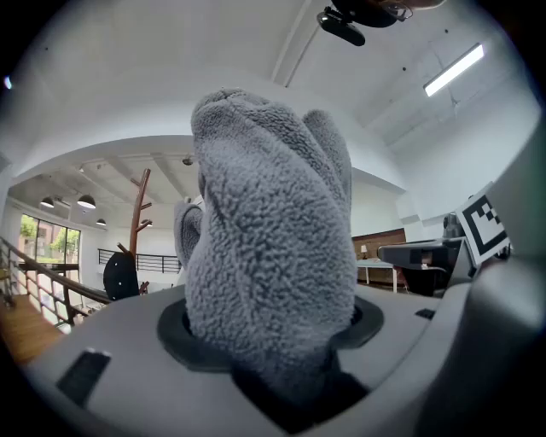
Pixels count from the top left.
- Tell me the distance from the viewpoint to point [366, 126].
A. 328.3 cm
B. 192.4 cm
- B
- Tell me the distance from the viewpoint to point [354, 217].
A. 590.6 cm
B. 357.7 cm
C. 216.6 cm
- B
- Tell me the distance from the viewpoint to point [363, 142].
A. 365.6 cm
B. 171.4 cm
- B
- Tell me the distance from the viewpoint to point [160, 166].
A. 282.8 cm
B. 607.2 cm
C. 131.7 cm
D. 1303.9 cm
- A
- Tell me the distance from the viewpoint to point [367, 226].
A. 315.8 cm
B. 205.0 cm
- A
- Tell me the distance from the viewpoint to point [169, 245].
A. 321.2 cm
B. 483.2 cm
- B
